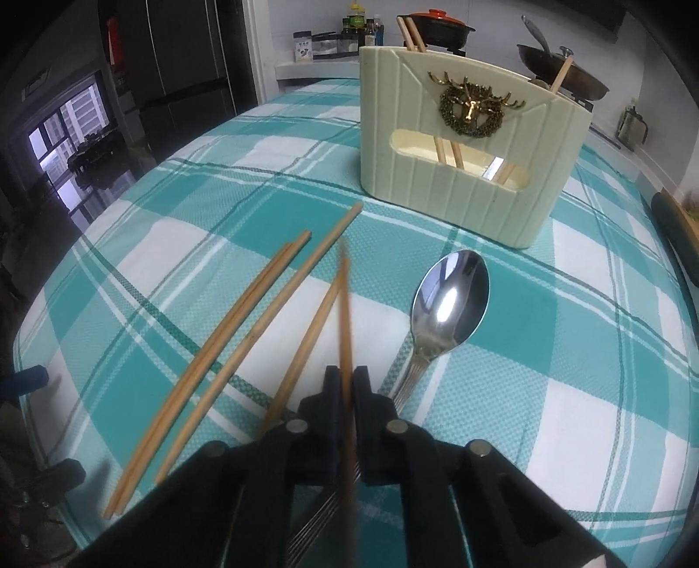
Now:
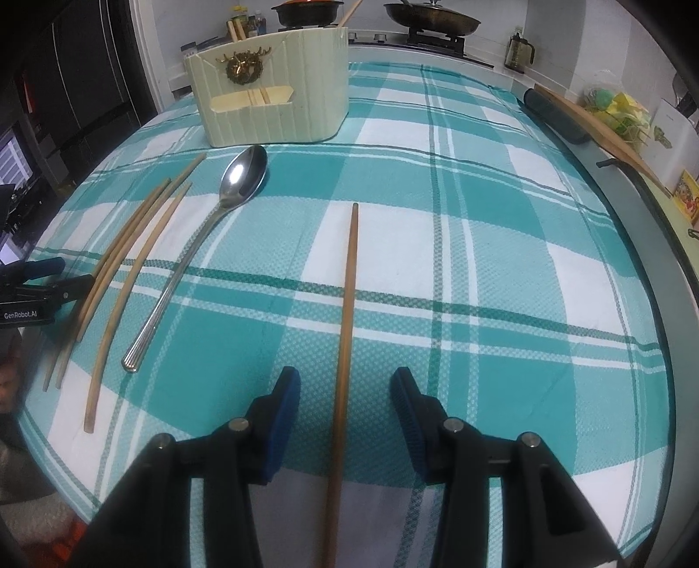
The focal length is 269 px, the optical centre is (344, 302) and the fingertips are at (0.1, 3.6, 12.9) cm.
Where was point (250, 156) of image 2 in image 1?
[470, 277]
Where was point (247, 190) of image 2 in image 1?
[462, 334]
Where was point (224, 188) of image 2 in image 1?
[431, 322]
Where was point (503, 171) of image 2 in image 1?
[655, 334]
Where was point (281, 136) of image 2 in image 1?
[478, 225]
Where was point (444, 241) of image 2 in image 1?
[618, 446]
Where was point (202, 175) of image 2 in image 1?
[364, 251]
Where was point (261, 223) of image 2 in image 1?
[477, 398]
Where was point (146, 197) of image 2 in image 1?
[270, 253]
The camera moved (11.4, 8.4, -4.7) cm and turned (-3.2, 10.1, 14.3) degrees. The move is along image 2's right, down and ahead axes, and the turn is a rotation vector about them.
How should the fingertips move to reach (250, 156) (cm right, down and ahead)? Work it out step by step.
Match in image 1: (470, 277)
Lens distortion: too large to triangulate
Estimated depth ≈ 18.7 cm
Right of the camera ≈ -7.7 cm
Down from the camera ≈ -11.9 cm
From the fingertips = (right, down, depth) − fingertips = (-7.7, -11.9, 18.7) − (0.1, 3.6, 12.9) = (-7.8, -15.5, 5.8) cm
Between the fingers? no
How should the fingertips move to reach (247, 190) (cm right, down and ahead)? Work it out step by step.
Match in image 1: (462, 334)
Lens distortion: too large to triangulate
Estimated depth ≈ 18.6 cm
Right of the camera ≈ -7.6 cm
Down from the camera ≈ -8.7 cm
From the fingertips = (right, down, depth) − fingertips = (-7.6, -8.7, 18.6) − (0.1, 3.6, 12.9) = (-7.7, -12.3, 5.7) cm
Between the fingers? no
